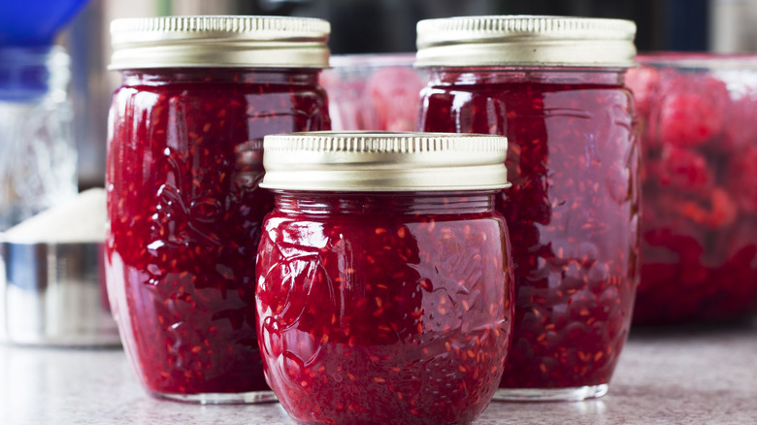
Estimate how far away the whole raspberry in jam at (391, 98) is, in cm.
73.6
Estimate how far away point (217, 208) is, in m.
0.60
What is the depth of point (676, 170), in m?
0.72
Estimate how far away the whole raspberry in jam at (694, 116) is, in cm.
71.4
